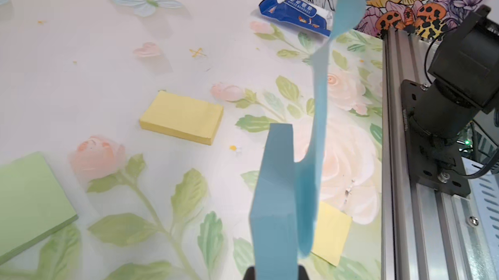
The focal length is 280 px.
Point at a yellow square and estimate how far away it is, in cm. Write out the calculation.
Position in the image: (186, 118)
Endpoints: (148, 108), (218, 126)
Span in pixels = sqrt((218 - 148)^2 + (126 - 108)^2) = 72 px
Actual span: about 7.9 cm
Depth = focal length * actual span / span in pixels = 280 * 7.9 / 72 = 30.7 cm
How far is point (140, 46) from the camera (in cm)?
39.2
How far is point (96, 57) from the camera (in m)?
0.358
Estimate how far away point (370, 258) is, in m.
0.256
